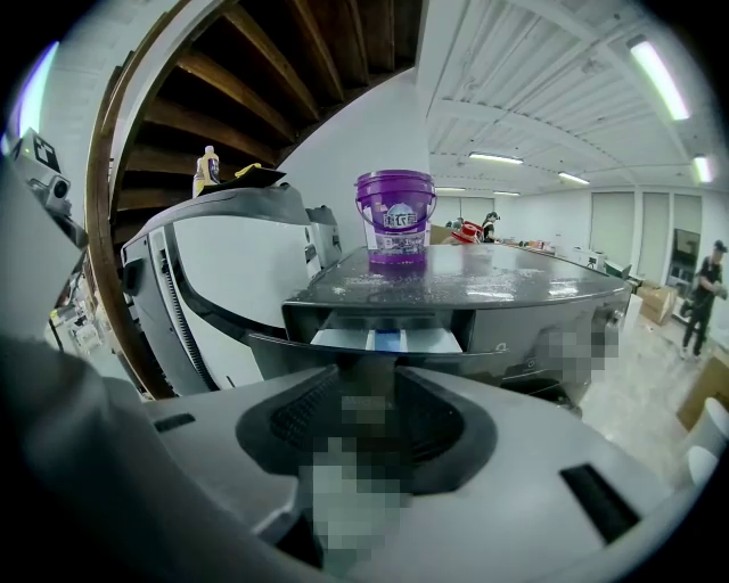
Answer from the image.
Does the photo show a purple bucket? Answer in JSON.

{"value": true}

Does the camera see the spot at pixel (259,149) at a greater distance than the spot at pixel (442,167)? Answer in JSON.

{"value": false}

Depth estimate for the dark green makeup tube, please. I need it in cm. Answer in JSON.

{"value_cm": null}

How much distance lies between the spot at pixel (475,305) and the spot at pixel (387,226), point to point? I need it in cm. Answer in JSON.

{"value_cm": 22.4}

